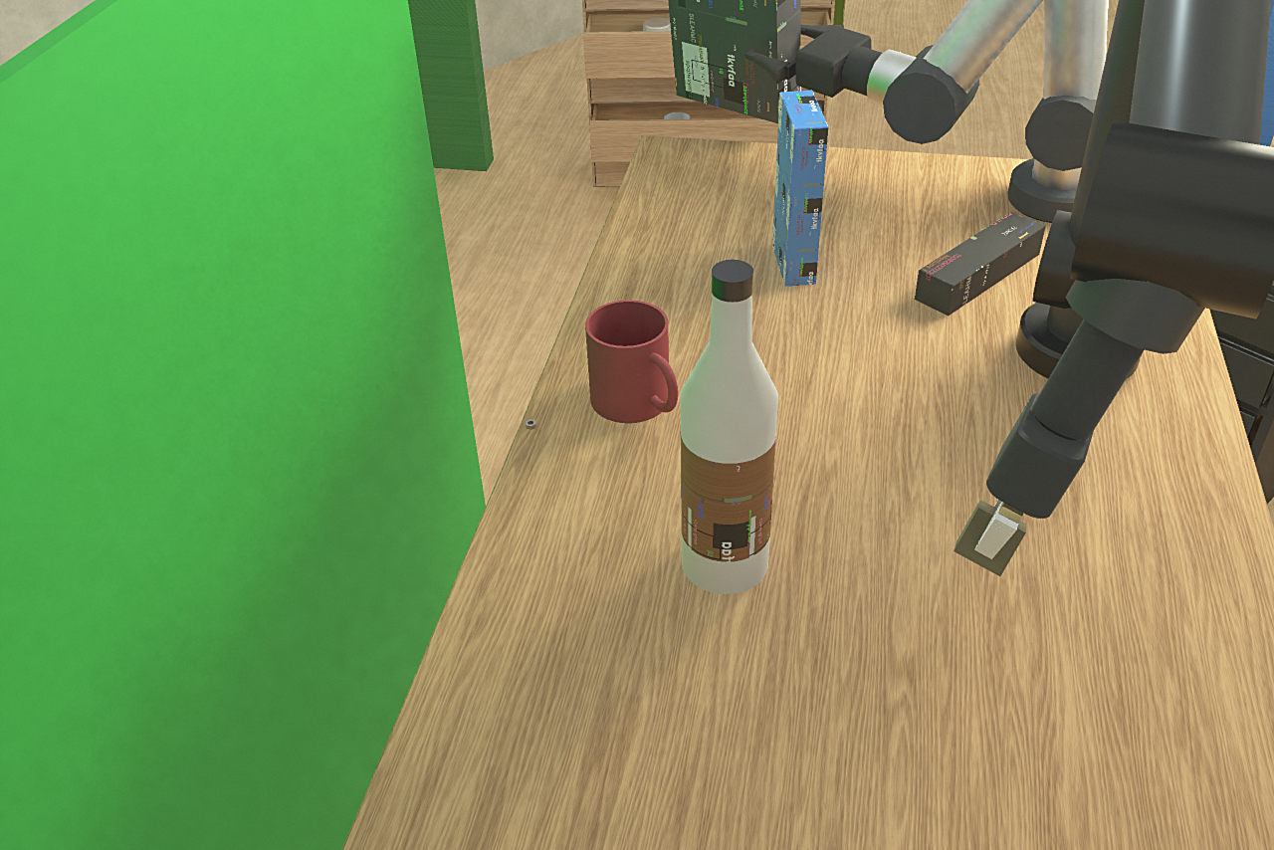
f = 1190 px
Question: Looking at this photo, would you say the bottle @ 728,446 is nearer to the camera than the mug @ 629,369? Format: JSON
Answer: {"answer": true}

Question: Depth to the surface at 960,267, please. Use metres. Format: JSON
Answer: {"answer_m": 1.32}

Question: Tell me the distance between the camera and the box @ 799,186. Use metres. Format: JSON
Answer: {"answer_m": 1.29}

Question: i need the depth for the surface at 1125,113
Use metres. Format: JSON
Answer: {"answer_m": 1.04}

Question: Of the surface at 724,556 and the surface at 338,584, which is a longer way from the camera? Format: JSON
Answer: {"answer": "surface at 338,584"}

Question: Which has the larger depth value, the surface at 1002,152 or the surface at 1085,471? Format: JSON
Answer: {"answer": "surface at 1002,152"}

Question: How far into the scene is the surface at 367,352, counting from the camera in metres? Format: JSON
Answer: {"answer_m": 1.62}

